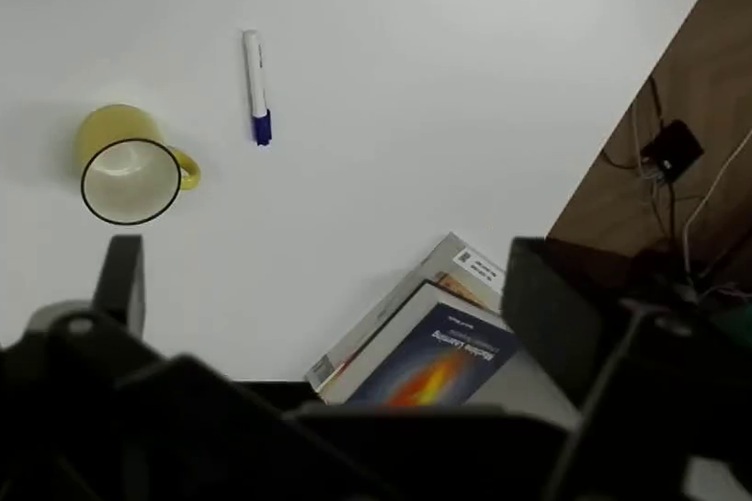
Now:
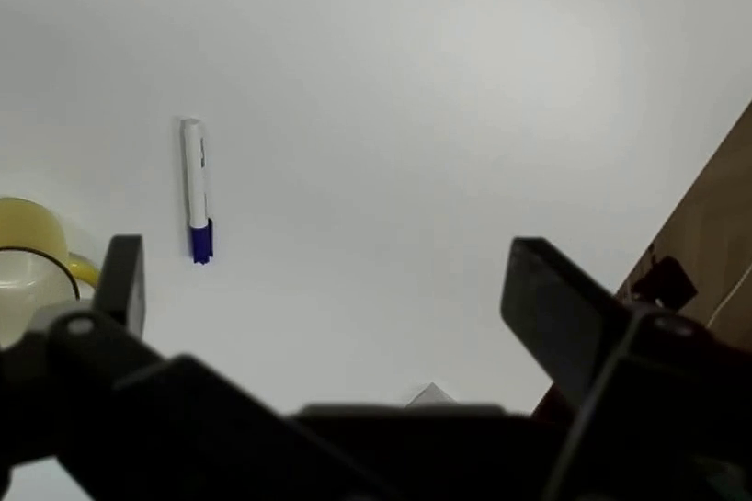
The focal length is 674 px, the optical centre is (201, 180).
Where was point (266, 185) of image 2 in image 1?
[310, 78]
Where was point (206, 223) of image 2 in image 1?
[265, 113]
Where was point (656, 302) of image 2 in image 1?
[664, 165]
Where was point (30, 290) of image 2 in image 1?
[139, 174]
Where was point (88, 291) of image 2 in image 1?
[180, 172]
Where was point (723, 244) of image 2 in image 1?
[730, 104]
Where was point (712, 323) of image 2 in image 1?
[719, 179]
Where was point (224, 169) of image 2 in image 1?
[277, 68]
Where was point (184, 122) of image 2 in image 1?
[245, 33]
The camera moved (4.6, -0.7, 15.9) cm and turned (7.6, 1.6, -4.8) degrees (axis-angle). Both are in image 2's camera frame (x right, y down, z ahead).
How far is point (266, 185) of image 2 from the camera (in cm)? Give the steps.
Same point in image 1: (310, 78)
Lens distortion: small
Without the rotation = (310, 78) rotated by (-7.6, -1.6, 4.8) degrees = (294, 177)
Disparity in x = 294 − 266 = 28 px
Pixels from centre = 294 − 201 = 93 px
Depth = (focal length × move right − pixels from centre × move ahead) ÷ disparity = (674 × 4.6 − 93 × 15.9) ÷ 28 = (3100.4 − 1478.7) ÷ 28 = 1621.7 ÷ 28 = 57.9 cm
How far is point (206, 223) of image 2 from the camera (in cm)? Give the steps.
Same point in image 1: (265, 113)
Lens distortion: small
Without the rotation = (265, 113) rotated by (-7.6, -1.6, 4.8) degrees = (247, 207)
Disparity in x = 247 − 206 = 41 px
Pixels from centre = 247 − 201 = 46 px
Depth = (focal length × move right − pixels from centre × move ahead) ÷ disparity = (674 × 4.6 − 46 × 15.9) ÷ 41 = (3100.4 − 731.4) ÷ 41 = 2369 ÷ 41 = 57.8 cm
